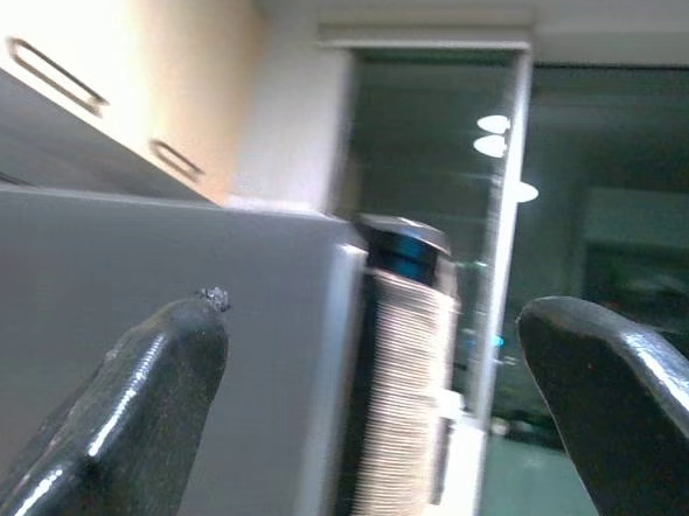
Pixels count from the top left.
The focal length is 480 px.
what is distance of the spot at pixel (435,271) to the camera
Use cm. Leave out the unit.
24.7
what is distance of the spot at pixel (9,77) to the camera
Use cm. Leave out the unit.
77.3
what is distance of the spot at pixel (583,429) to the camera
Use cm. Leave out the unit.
7.8
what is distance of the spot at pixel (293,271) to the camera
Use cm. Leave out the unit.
23.5
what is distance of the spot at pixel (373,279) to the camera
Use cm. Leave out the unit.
23.5
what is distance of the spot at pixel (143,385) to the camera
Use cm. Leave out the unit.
6.4
